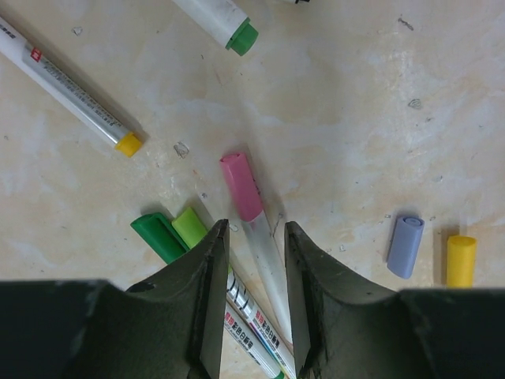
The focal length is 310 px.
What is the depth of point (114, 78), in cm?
13.0
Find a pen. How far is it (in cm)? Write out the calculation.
Position in the image: (24, 54)
Edges: (56, 98), (72, 80)
Apparent size = √((72 - 56)² + (98 - 80)²) = 24 px
Actual size ≈ 1.0 cm
Distance = focal length × actual size / apparent size = 310 × 1.0 / 24 = 12.9 cm
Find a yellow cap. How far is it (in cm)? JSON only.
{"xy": [461, 248], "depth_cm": 14.4}
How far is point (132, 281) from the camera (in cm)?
18.0
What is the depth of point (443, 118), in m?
0.13
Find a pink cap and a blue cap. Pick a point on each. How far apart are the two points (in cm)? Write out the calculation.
Pink cap: at (235, 167), depth ≈ 13.8 cm
Blue cap: at (409, 228), depth ≈ 14.6 cm
Gap across the image ≈ 8.7 cm
Depth gap = 14.6 - 13.8 = 0.8 cm
Total distance = √(gap across the image² + depth gap²) = √(8.7² + 0.8²) = 8.7 cm
